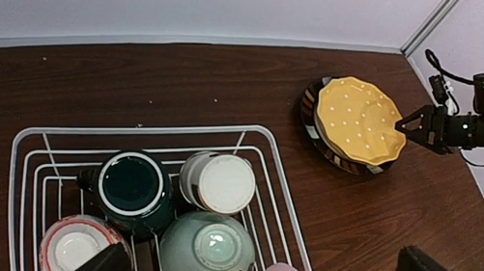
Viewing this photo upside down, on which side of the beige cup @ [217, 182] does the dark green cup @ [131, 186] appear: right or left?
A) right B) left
A
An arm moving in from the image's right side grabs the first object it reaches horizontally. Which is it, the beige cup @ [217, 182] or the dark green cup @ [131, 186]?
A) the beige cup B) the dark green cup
A
